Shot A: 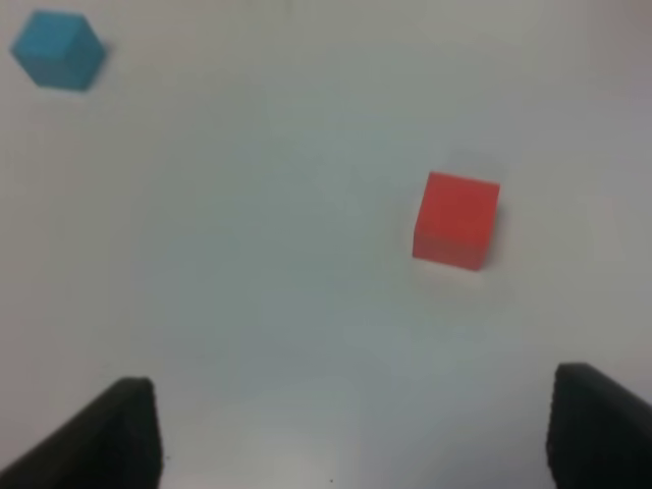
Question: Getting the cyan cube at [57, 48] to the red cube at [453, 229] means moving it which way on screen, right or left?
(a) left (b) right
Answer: b

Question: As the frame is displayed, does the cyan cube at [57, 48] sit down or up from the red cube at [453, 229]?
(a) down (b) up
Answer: b

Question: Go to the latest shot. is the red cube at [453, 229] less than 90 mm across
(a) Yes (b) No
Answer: a

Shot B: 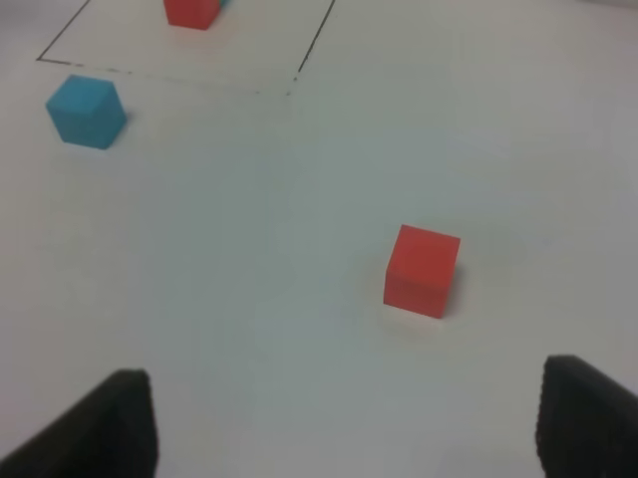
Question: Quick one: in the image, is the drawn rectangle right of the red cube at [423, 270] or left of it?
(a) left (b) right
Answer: a

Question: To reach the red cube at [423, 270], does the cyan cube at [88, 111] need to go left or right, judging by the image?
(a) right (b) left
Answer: a

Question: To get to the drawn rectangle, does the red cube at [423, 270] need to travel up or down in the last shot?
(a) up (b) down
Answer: a

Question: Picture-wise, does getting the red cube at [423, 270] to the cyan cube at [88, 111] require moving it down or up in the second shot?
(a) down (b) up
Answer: b

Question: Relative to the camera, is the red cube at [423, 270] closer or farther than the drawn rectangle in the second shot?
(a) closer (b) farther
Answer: a

